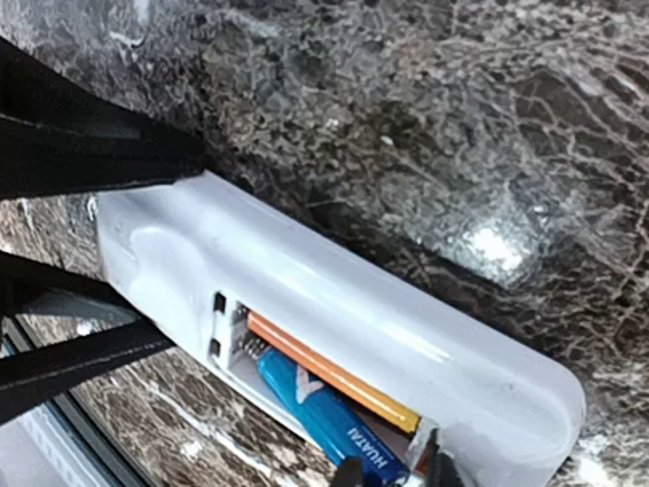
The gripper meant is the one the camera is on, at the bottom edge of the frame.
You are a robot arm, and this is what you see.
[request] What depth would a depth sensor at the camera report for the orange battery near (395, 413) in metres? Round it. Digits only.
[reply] 0.10
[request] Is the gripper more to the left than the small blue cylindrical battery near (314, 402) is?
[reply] no
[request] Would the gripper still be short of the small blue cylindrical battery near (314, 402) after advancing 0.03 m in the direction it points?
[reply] no
